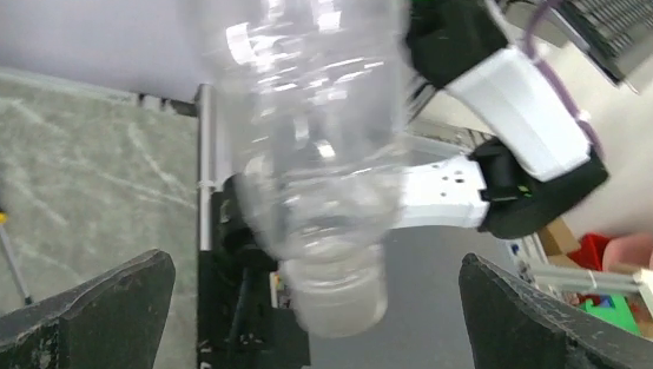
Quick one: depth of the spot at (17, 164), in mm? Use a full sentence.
Seen from the camera, the spot at (17, 164) lies at a depth of 560 mm.
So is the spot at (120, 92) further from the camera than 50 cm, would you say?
yes
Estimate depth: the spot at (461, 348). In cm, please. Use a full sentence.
The spot at (461, 348) sits 67.0 cm from the camera.
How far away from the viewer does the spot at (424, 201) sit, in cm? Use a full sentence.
The distance between the lens and the spot at (424, 201) is 48.7 cm.
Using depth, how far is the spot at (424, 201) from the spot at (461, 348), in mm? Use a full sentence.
From the spot at (424, 201) to the spot at (461, 348) it is 287 mm.
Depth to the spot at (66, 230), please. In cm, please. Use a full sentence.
The distance from the camera to the spot at (66, 230) is 54.0 cm.
